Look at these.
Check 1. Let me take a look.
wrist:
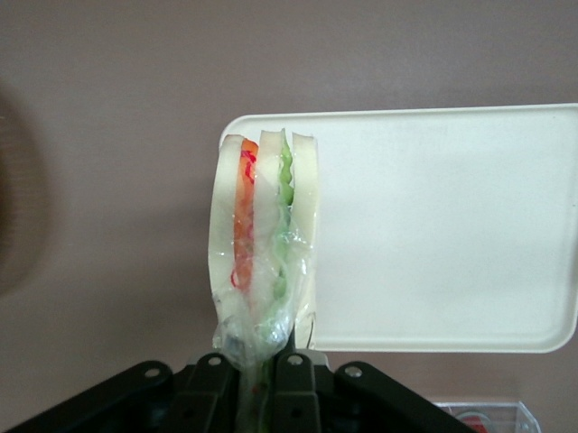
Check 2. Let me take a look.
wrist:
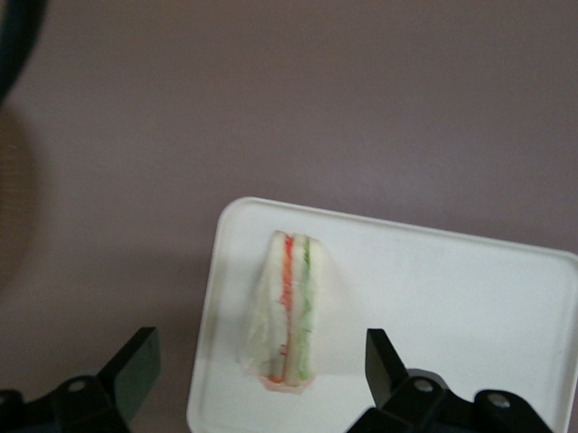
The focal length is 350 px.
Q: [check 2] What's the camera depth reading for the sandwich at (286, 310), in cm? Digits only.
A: 36.1
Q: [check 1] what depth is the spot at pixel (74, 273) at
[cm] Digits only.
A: 42.2
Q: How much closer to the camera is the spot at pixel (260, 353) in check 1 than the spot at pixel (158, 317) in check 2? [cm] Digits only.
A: 25.3
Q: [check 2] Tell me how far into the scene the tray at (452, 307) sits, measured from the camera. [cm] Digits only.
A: 35.3
